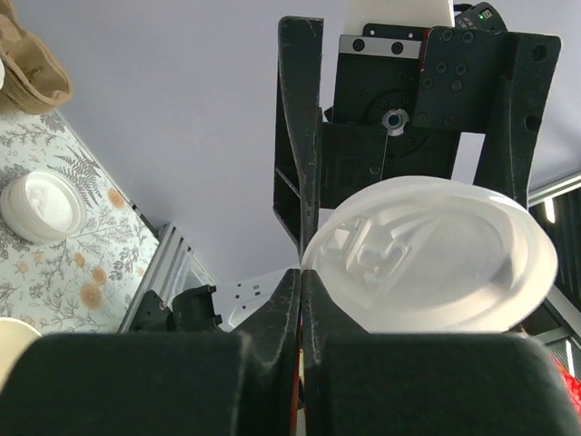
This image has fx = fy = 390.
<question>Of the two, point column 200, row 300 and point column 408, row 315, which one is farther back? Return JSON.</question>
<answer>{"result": "point column 200, row 300"}</answer>
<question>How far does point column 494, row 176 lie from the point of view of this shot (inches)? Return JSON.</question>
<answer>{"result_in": 7.1}</answer>
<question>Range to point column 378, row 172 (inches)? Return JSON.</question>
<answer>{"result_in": 8.6}</answer>
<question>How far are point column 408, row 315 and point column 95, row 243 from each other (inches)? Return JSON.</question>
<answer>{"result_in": 22.9}</answer>
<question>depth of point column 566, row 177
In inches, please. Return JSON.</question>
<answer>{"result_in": 33.8}</answer>
